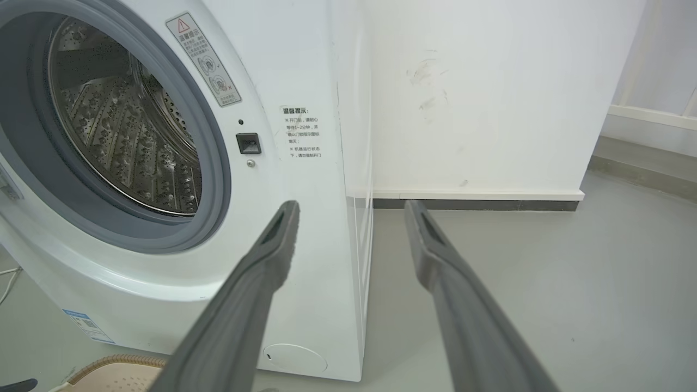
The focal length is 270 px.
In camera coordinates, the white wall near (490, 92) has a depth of 28.9 inches.
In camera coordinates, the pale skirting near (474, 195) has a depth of 34.9 inches.
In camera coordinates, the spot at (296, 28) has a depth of 7.9 inches.
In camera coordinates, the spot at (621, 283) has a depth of 25.0 inches.
